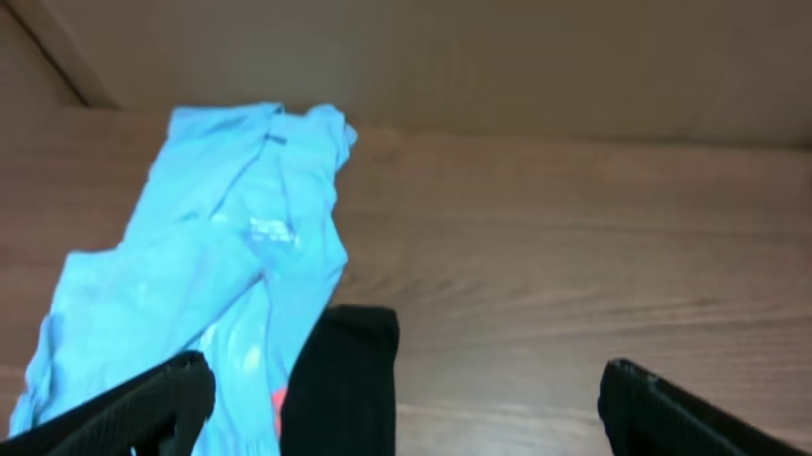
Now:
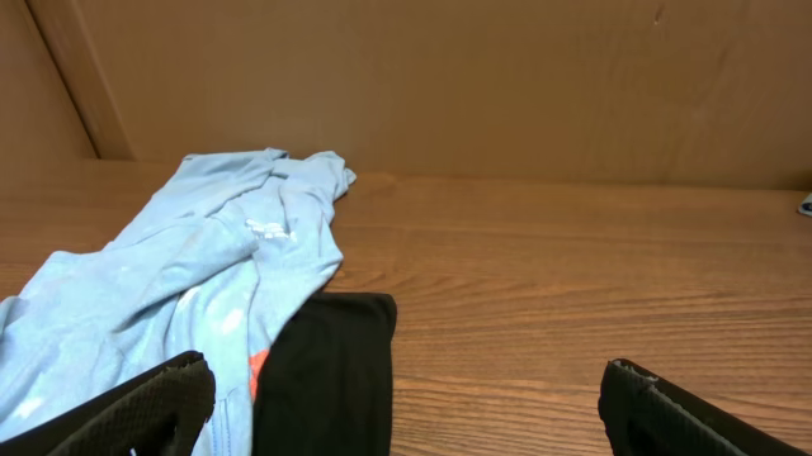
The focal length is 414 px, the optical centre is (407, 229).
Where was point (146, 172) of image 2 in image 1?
[136, 129]
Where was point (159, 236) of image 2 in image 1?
[167, 243]
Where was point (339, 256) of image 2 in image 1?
[344, 259]
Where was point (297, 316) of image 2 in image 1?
[309, 342]
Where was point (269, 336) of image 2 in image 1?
[286, 370]
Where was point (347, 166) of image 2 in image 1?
[347, 122]
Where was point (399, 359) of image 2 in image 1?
[401, 383]
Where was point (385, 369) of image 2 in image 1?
[388, 399]
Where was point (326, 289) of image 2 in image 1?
[333, 300]
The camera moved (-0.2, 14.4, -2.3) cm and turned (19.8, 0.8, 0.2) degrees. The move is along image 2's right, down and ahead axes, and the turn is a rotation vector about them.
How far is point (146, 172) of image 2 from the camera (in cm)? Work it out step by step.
Match in image 1: (136, 129)
Lens distortion: small
With the camera's turn undone = (136, 129) rotated by (-19.8, -0.8, -0.2) degrees = (134, 275)
Parallax in y = 275 - 172 = 103 px
Pixels from centre = 275 - 229 = 46 px
Depth = (focal length · move down - pixels from centre · move ahead) / parallax = (414 · 14.4 - 46 · (-2.3)) / 103 = (5961.6 - (-105.8)) / 103 = 6067.4 / 103 = 58.9 cm
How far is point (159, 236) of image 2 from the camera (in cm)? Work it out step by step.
Match in image 1: (167, 243)
Lens distortion: small
With the camera's turn undone = (167, 243) rotated by (-19.8, -0.8, -0.2) degrees = (141, 396)
Parallax in y = 396 - 236 = 160 px
Pixels from centre = 396 - 229 = 167 px
Depth = (focal length · move down - pixels from centre · move ahead) / parallax = (414 · 14.4 - 167 · (-2.3)) / 160 = (5961.6 - (-384.1)) / 160 = 6345.7 / 160 = 39.7 cm
